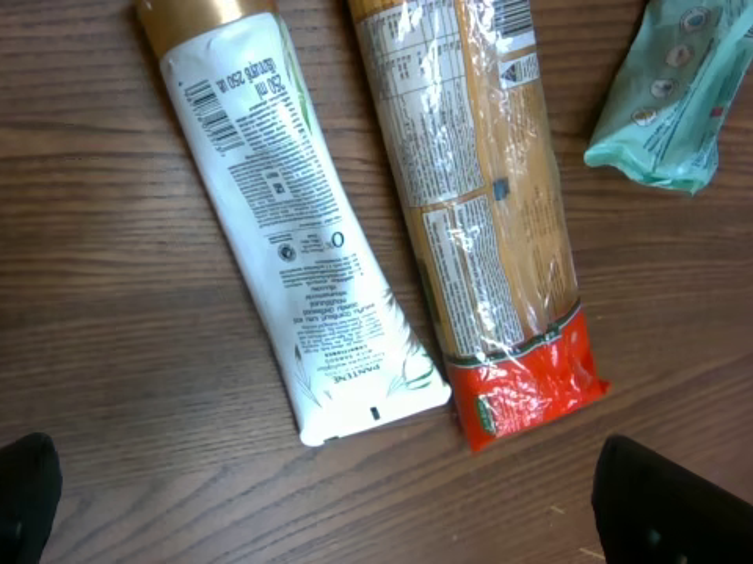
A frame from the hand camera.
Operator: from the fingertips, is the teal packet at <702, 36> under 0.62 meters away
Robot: Yes.
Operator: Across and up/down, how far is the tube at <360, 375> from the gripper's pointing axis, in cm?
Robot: Right: 1.8 centimeters; down: 6.3 centimeters.
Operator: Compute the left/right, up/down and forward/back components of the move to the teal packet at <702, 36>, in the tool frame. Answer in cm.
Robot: Right: 19.7 centimeters; up: 7.2 centimeters; forward: 21.8 centimeters.
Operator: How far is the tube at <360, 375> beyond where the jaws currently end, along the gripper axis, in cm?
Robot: Approx. 11.4 centimeters.
